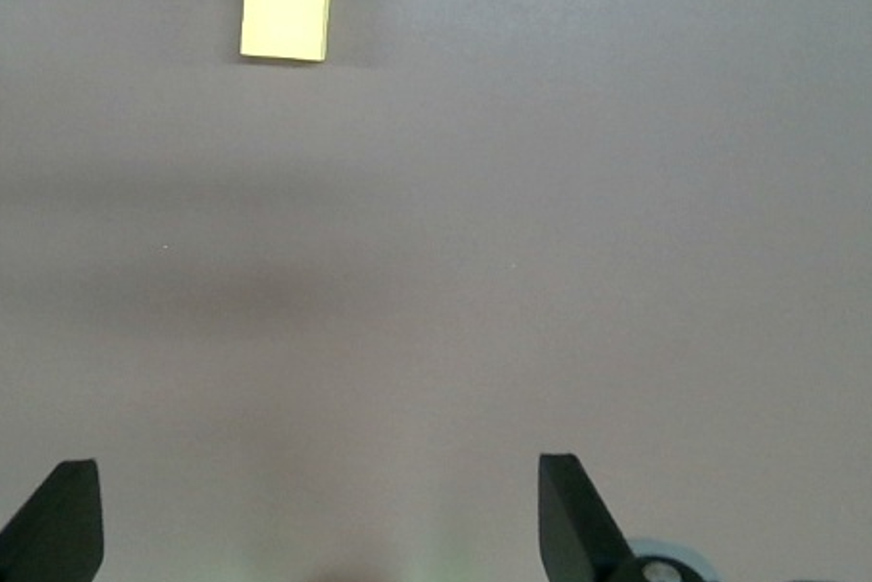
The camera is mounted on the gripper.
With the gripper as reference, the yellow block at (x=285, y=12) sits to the left.
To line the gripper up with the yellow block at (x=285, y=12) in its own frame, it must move 15.3 cm up.
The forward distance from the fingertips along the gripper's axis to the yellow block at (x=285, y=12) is 41.6 cm.
